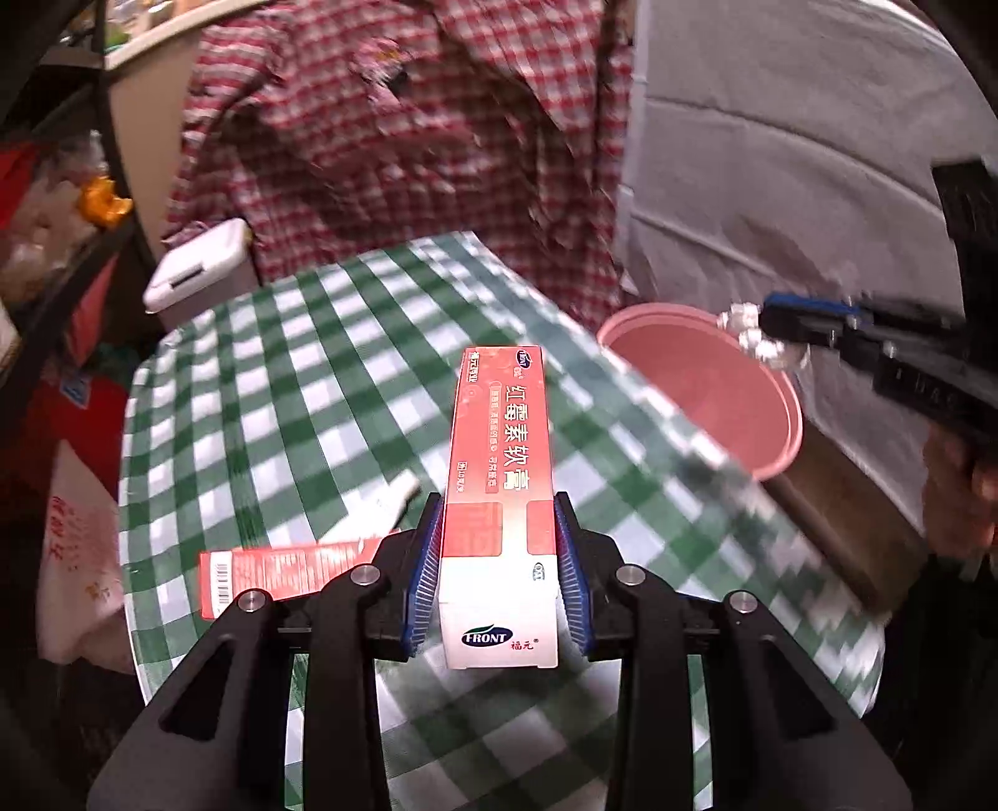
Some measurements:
How wide do my fingers need to spread to hold the ointment box? Report lengths in inches. Reply in plain English.
I'd put it at 1.3 inches.
Who's farther from the camera here, the ointment box or the checked tabletop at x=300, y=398? Reply in plain English.
Looks like the checked tabletop.
What distance separates the ointment box at x=503, y=493 from the red carton at x=287, y=571? Report lengths in inches. Reply in plain English.
Straight line: 4.8 inches.
